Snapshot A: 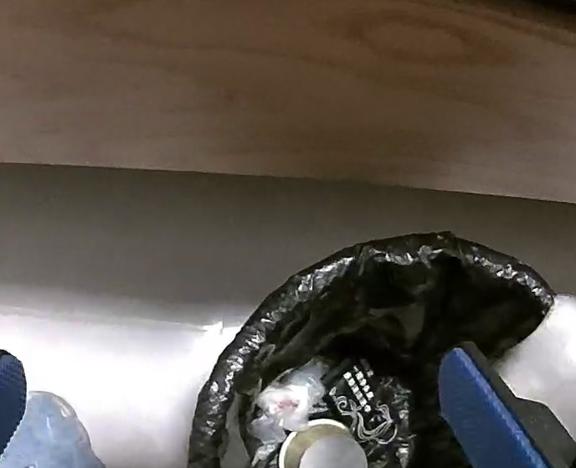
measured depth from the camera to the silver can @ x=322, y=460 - 448 mm
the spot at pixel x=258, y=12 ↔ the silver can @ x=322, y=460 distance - 402 mm
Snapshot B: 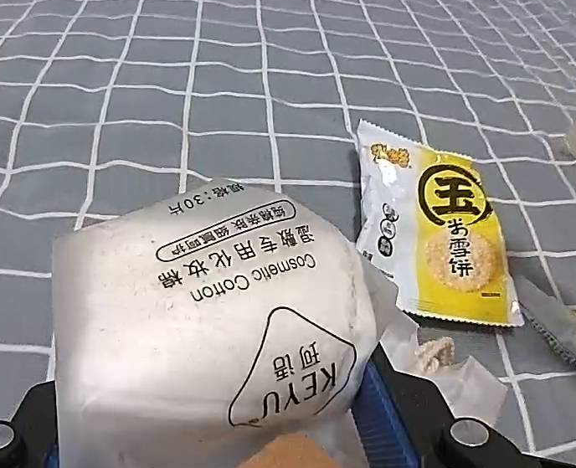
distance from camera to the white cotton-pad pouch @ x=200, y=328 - 86 mm
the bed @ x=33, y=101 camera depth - 278 mm
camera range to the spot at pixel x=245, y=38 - 367 mm
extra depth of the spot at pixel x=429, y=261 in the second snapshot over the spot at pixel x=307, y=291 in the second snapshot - 143 mm
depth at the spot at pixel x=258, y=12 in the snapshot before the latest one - 174 mm
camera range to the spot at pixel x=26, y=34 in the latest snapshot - 332 mm
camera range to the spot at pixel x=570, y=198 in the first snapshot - 339 mm
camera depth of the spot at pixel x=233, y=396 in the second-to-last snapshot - 272 mm
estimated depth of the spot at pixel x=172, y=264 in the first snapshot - 537 mm
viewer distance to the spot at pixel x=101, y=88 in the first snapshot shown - 217 mm
